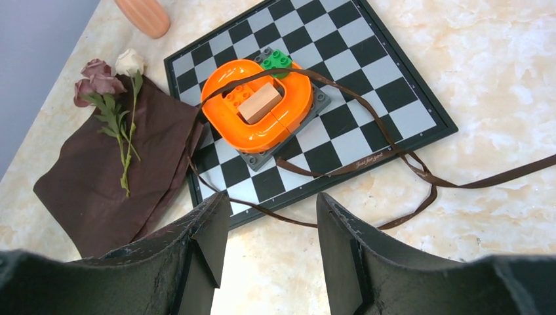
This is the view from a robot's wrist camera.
Input: I need the distance from the fingertips to the chessboard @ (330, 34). (in centimeters)
Output: Approximately 30.7 centimeters.
Input: For the thin brown ribbon, what's the left/right correction for the gripper (centimeters)?
Output: Right: 23.3 centimeters.
Input: how far till the fingertips are even with the thin brown ribbon
(in centimeters)
Output: Approximately 8.6 centimeters.
